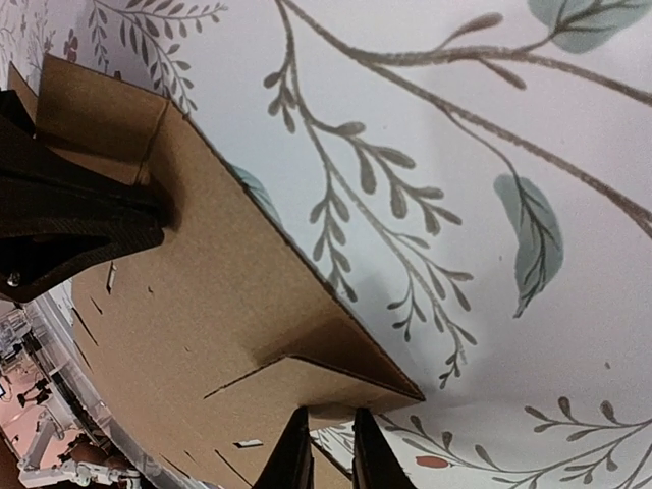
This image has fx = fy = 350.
Q1. Does the TCP fall short of the cardboard seen at (218, 333) after 60 millimetres along its heading?
A1. no

Q2. vertical distance from gripper axis to the cardboard seen at (218, 333) (gripper frame), in millimetres?
A2. up: 12 millimetres

Q3. Relative to my fingertips, how far to the side is the cardboard seen at (218, 333), in millimetres?
A3. left: 38 millimetres

